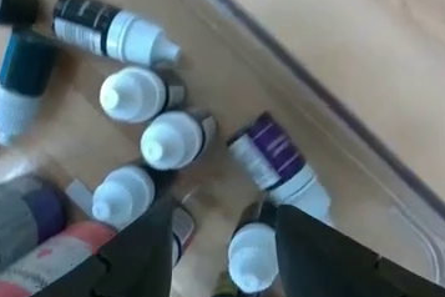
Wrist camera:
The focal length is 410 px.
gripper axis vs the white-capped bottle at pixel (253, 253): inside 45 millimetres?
Yep.
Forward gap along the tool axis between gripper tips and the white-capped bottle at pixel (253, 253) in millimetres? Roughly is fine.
It's 11 millimetres.
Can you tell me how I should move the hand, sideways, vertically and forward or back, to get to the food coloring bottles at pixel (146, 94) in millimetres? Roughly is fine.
The move is 26 millimetres to the left, 30 millimetres up and 29 millimetres forward.
